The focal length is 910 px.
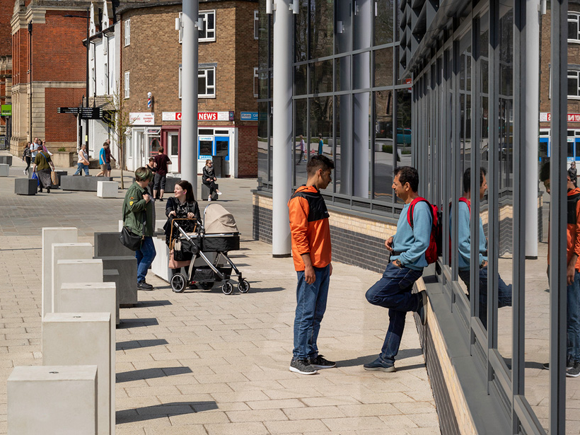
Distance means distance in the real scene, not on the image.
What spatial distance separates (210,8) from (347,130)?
1373 inches

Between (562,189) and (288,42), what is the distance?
14.4 meters

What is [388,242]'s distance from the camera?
8078mm

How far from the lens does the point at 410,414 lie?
653 cm

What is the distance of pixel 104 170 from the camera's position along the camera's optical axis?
39.3 m

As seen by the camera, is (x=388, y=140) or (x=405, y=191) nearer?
(x=405, y=191)

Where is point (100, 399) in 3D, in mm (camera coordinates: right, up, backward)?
(-1098, -1051, -5261)

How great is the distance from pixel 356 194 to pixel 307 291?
787 centimetres

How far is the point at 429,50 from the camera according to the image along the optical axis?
29.1ft

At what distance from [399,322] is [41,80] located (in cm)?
6922

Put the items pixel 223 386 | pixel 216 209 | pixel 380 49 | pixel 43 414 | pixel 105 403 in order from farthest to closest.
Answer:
pixel 380 49, pixel 216 209, pixel 223 386, pixel 105 403, pixel 43 414

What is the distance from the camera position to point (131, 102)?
53906mm

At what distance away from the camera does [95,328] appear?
5.32 meters

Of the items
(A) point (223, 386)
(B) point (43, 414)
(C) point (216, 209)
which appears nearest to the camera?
(B) point (43, 414)

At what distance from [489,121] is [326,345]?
5.00 meters

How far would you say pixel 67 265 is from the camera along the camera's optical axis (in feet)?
25.2

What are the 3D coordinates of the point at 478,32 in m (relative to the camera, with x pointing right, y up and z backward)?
(1.05, 1.02, -5.03)

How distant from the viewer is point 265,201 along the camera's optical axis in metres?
19.1

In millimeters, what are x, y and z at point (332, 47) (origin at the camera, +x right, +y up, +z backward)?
(758, 3068, -16337)

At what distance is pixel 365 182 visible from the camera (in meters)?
15.2

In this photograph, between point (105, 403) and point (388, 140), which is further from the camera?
point (388, 140)

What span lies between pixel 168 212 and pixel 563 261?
10131 millimetres

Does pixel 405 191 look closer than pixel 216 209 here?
Yes
